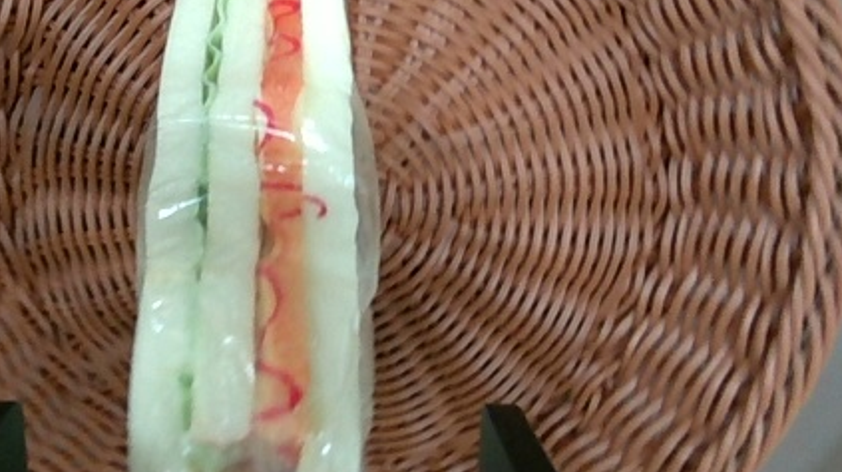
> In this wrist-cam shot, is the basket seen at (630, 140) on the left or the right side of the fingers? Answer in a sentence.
The basket seen at (630, 140) lies to the gripper's right.
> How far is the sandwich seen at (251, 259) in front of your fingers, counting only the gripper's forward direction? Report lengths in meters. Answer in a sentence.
Moving straight along its axis, the tool tip reaches the level of the sandwich seen at (251, 259) after 0.010m.
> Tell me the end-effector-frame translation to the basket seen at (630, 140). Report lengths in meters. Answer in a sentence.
In the end effector's own frame, reaching the basket seen at (630, 140) takes a move of 0.115m right, 0.047m up and 0.095m forward.
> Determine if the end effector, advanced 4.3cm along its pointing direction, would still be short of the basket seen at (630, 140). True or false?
True
